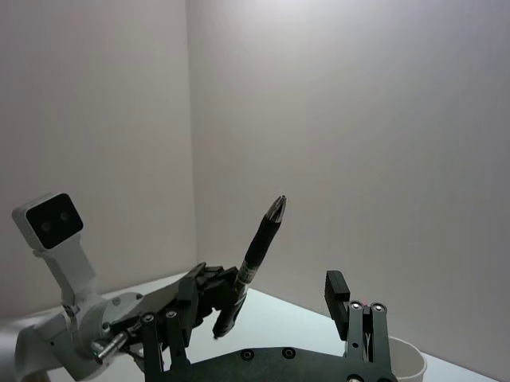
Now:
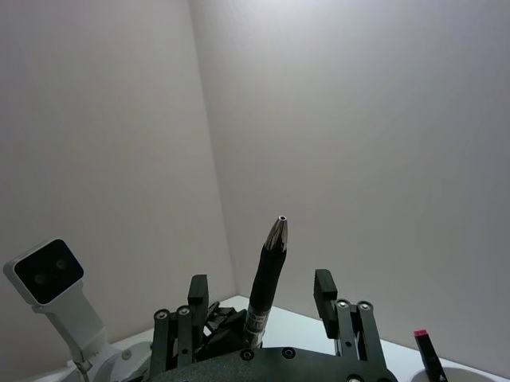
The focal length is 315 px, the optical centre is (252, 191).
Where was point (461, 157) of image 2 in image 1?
[416, 166]
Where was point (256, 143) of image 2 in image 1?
[237, 126]
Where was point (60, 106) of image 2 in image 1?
[43, 58]
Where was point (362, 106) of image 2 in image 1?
[340, 108]
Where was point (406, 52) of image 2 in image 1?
[385, 66]
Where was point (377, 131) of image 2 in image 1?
[349, 133]
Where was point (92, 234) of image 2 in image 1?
hidden
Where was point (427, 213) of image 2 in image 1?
[381, 211]
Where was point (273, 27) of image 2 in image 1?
[269, 17]
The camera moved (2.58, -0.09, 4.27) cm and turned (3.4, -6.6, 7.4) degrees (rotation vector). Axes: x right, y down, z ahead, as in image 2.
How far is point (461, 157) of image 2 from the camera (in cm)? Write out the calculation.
Match in image 1: (416, 166)
Lens distortion: small
Without the rotation = (416, 166) rotated by (-3.4, 6.6, -7.4) degrees = (460, 159)
Disparity in y = 159 - 157 = 2 px, too small to triangulate
Depth by eye ≈ 45.8 cm
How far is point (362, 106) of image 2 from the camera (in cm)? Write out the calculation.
Match in image 1: (340, 108)
Lens distortion: small
Without the rotation = (340, 108) rotated by (-3.4, 6.6, -7.4) degrees = (368, 112)
Disparity in x = 368 - 362 = 6 px, too small to triangulate
Depth by eye ≈ 56.5 cm
